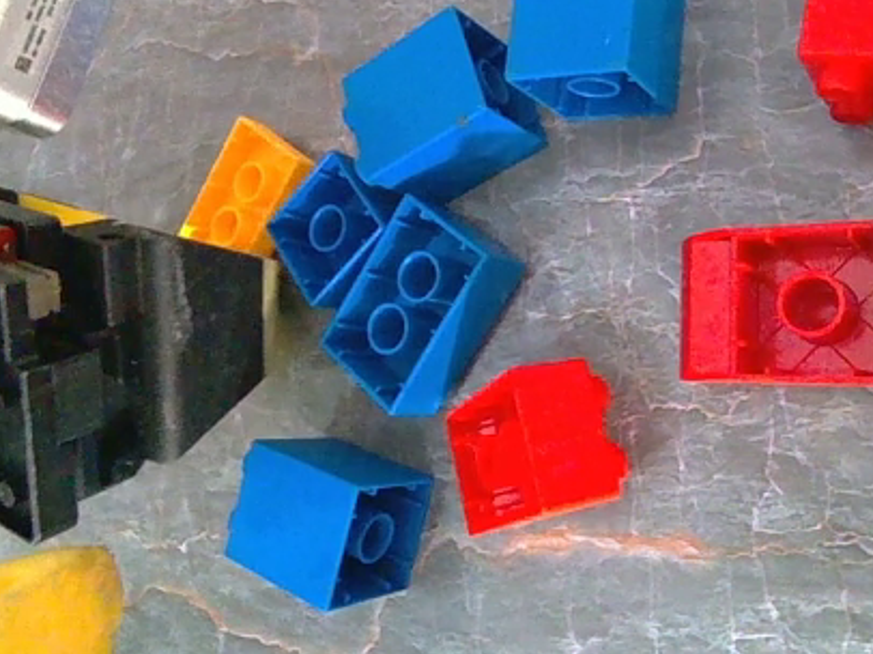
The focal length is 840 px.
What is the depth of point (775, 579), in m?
0.182
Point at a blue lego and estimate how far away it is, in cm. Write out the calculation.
Position in the image: (330, 515)
Endpoints: (238, 501), (417, 546)
Span in the image = sqrt((417 - 238)^2 + (546 - 501)^2) = 185 px
Actual span ≈ 4.9 cm
Distance from the camera = focal length * actual span / span in the image = 840 * 4.9 / 185 = 22.2 cm
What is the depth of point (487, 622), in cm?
21.5
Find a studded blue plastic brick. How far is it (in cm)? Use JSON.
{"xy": [598, 26], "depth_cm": 18.8}
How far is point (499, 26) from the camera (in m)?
0.240
